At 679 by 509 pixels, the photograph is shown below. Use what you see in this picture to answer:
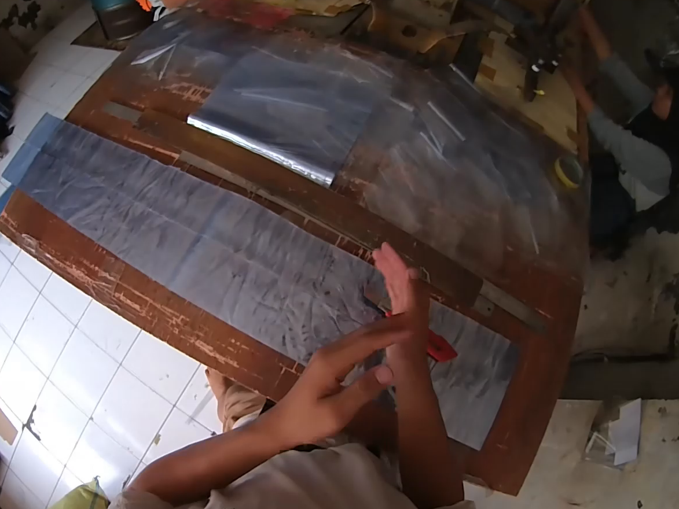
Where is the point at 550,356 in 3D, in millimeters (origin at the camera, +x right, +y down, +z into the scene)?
(430, 189, 608)

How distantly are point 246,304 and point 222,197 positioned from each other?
191 millimetres

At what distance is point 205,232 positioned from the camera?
0.578m

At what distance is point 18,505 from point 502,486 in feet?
8.547

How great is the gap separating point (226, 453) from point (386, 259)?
301mm

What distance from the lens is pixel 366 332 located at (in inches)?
12.24

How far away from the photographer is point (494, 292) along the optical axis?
62.1cm

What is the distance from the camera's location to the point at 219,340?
1.783ft

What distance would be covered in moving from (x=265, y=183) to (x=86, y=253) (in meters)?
0.373

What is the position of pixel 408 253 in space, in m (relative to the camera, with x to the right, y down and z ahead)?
(0.120, -0.002, 0.622)

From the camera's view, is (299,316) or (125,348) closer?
(299,316)

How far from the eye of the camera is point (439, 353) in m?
0.564

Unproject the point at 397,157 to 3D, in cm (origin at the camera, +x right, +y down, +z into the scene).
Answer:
(11.8, -19.3, 69.0)

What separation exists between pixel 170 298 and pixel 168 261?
0.213 feet

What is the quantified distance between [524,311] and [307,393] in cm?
51.9

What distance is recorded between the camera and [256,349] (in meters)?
0.548

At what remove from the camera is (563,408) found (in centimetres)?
81.7

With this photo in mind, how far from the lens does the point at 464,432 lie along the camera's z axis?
53.4 cm

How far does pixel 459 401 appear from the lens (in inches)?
21.59
